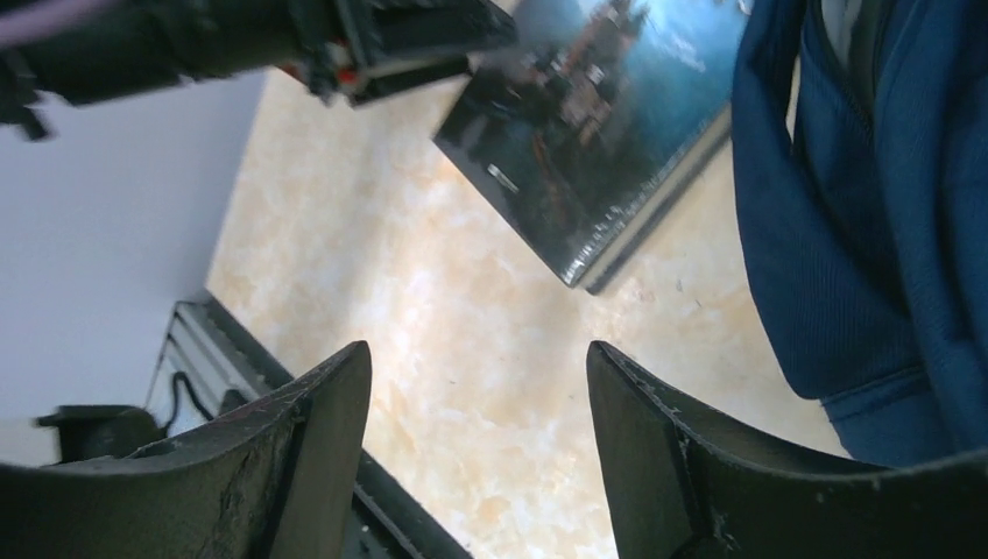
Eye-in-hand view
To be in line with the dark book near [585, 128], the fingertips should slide 0.05 m right.
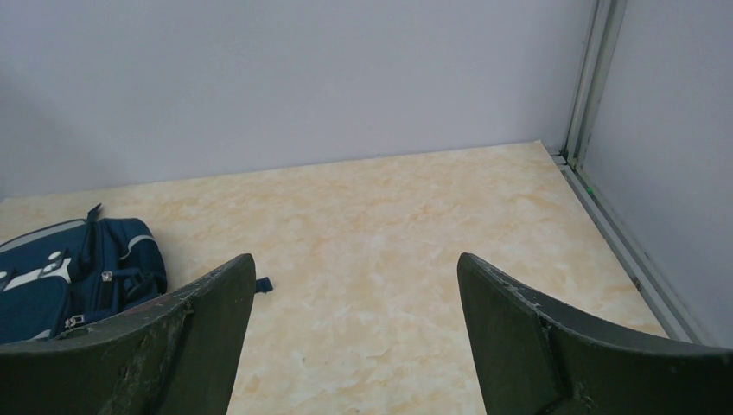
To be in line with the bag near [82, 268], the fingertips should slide 0.34 m left.
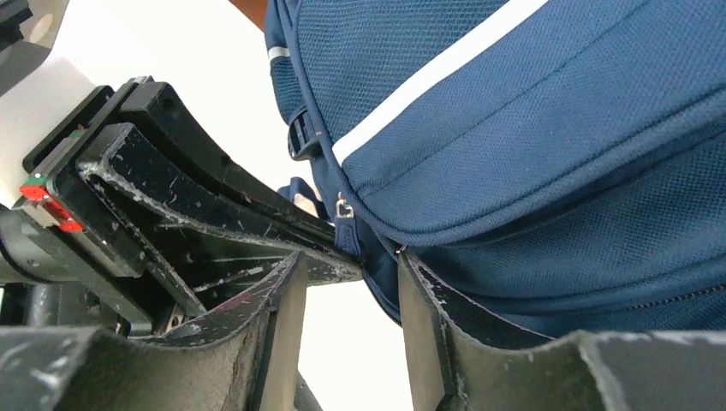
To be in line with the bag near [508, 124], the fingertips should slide 0.05 m right.
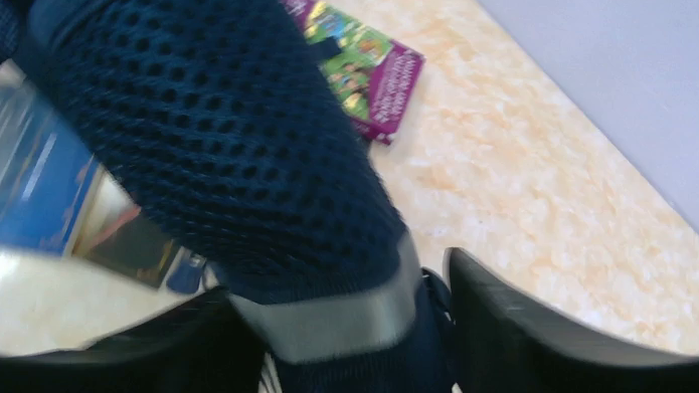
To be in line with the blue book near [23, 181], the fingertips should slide 0.29 m left.
